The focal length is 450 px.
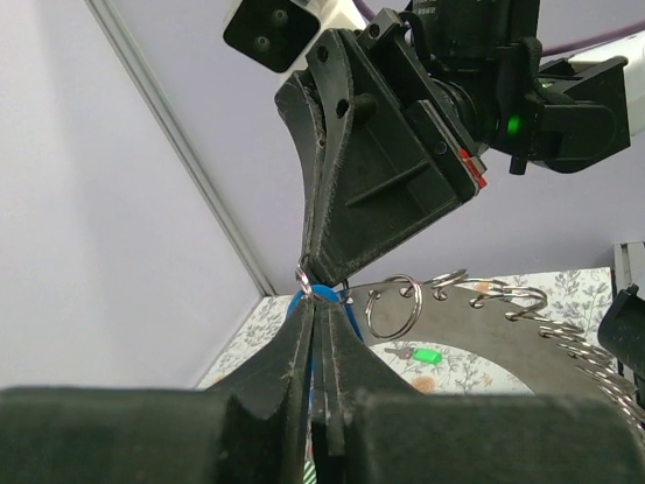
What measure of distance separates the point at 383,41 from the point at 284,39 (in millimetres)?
61

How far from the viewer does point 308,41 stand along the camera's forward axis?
0.802ft

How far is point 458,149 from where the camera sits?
0.20 m

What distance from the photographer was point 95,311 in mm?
767

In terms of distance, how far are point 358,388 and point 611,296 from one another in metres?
0.69

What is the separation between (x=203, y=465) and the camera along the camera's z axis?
30 mm

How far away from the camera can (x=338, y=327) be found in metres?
0.11

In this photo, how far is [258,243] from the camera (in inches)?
41.34

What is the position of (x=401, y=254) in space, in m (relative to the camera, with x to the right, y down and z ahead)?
(0.158, 0.026, 0.903)

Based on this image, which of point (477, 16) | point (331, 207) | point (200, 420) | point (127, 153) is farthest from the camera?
point (127, 153)

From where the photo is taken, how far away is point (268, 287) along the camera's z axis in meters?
1.11

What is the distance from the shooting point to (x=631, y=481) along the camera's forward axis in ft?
0.10

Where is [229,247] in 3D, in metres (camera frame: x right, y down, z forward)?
(-0.215, 0.014, 1.047)

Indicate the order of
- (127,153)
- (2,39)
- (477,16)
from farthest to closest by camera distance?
(127,153) → (2,39) → (477,16)

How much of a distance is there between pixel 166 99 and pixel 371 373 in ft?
3.12

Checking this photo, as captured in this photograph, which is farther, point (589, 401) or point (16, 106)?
point (16, 106)

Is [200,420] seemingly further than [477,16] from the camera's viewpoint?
No

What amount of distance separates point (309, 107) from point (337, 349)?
145 millimetres

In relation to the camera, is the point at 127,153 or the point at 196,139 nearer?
the point at 127,153

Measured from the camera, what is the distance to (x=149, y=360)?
2.754ft

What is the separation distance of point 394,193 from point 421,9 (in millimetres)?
130

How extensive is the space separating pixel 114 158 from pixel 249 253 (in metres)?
0.36

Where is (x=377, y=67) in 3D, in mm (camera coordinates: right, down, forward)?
(26, -82, 214)
